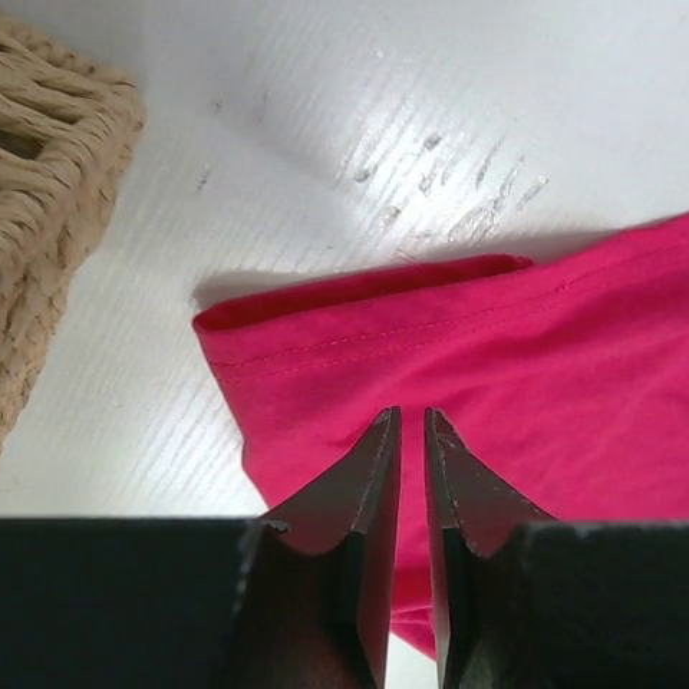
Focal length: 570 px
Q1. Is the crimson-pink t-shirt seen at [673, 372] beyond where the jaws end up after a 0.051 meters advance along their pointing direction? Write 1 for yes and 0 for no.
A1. 1

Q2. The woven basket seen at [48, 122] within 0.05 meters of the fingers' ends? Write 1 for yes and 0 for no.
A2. 0

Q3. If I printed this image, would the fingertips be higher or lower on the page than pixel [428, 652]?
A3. higher

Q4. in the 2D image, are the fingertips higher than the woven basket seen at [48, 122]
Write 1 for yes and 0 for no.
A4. 0

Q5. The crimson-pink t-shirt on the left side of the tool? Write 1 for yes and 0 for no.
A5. 0

